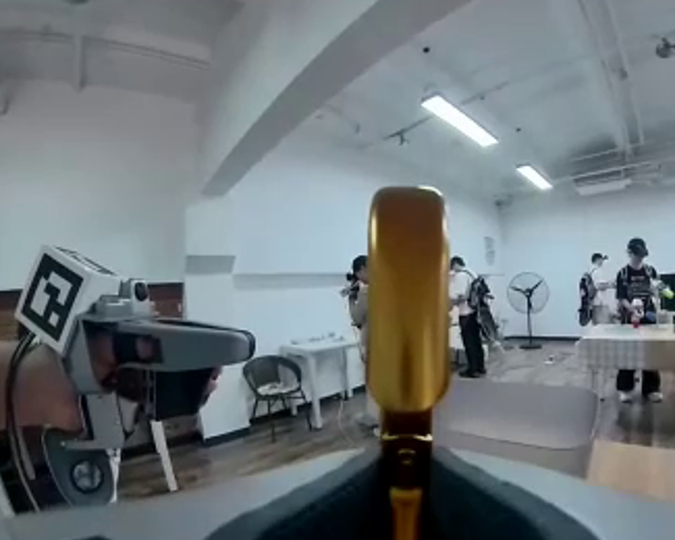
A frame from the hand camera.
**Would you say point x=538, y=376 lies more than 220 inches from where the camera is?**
Nope

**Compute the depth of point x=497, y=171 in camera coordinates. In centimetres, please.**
510.5

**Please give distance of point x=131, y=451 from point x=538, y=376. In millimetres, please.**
4457

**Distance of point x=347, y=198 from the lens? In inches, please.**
149.2

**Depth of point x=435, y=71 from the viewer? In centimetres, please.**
277.9

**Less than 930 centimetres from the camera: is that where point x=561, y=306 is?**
Yep

